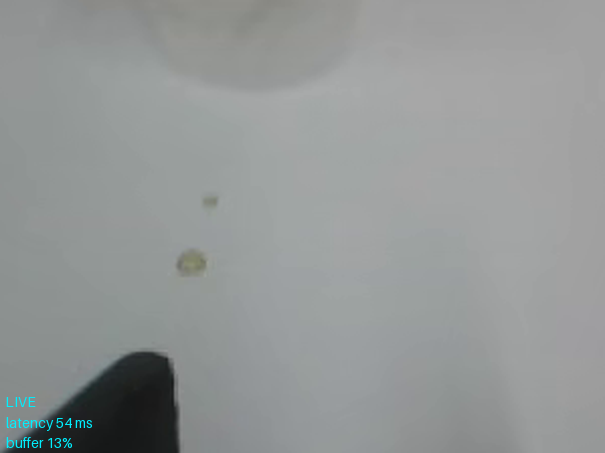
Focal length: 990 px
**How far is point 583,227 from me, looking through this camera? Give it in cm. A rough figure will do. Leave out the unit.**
22

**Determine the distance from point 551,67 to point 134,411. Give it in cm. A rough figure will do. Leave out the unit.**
18

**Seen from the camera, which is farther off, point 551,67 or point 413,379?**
point 551,67

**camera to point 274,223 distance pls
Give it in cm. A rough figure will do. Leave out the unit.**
22

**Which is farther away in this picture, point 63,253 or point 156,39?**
point 156,39

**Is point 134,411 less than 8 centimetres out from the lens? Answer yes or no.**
No.

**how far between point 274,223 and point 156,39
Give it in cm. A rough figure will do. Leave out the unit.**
6

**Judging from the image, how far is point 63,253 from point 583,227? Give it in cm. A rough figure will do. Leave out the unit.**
11

